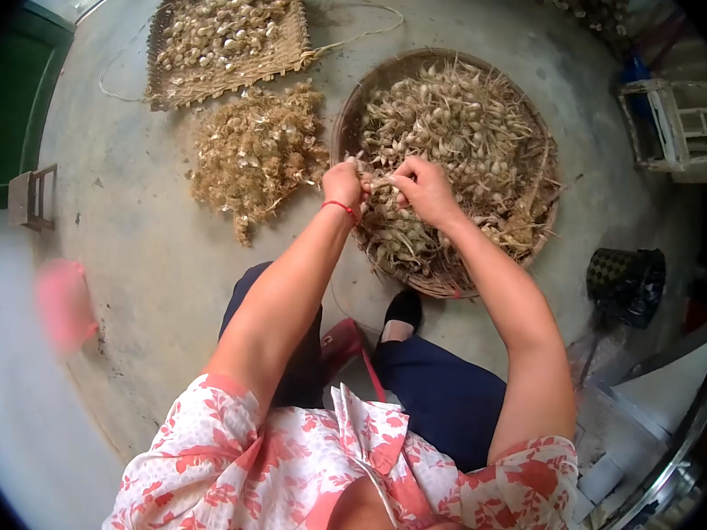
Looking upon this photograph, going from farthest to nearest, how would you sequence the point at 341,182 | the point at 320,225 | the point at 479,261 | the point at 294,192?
the point at 294,192
the point at 341,182
the point at 320,225
the point at 479,261

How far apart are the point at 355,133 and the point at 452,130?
20.8 cm

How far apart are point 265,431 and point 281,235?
17.77 inches

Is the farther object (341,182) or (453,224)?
(341,182)

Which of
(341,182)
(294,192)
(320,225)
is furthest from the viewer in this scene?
(294,192)

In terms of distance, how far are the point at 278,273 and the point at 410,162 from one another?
23.6 cm

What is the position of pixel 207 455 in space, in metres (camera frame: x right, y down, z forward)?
(-0.103, 0.136, 0.137)

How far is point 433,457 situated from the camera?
21.6cm

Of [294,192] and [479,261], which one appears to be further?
[294,192]

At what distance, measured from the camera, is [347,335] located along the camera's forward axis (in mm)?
484

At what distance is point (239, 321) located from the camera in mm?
272

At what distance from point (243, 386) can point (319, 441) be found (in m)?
0.087

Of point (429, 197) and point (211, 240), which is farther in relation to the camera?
point (211, 240)

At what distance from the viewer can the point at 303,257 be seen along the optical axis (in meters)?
0.329

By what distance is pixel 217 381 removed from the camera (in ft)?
0.667

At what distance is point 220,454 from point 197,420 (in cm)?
3.5

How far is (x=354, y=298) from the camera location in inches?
24.62

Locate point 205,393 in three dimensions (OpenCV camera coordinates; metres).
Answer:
(-0.126, 0.109, 0.188)

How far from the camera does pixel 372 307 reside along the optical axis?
61.7cm

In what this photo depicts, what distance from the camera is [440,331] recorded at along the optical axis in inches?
26.79

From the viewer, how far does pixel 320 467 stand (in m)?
0.180

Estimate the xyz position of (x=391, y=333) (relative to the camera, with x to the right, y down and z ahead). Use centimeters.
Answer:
(8.4, 15.2, 59.0)

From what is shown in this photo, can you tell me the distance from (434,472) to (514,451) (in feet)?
0.254
